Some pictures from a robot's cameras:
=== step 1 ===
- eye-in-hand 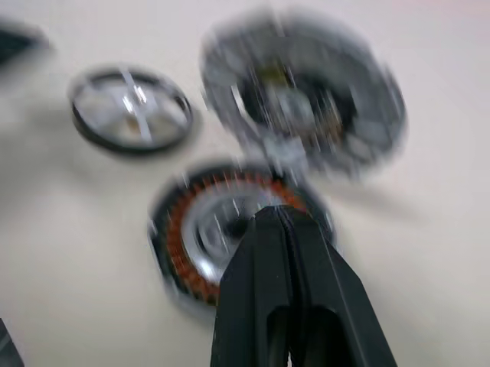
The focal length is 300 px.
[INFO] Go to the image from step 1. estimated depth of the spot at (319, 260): 67 millimeters
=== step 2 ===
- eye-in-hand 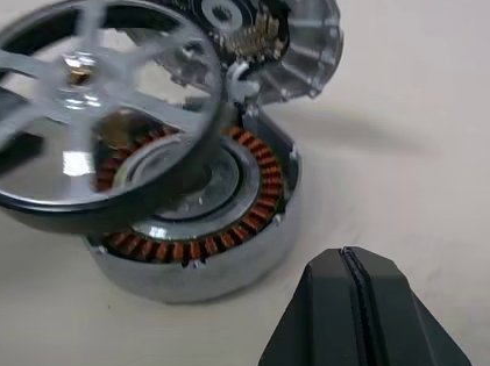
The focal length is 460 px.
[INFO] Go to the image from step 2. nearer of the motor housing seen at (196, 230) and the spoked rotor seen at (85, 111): the spoked rotor
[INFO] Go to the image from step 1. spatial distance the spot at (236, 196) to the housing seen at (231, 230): 23 millimeters
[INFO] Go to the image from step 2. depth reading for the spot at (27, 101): 133 millimeters
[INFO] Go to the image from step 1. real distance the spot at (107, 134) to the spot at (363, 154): 156 millimeters
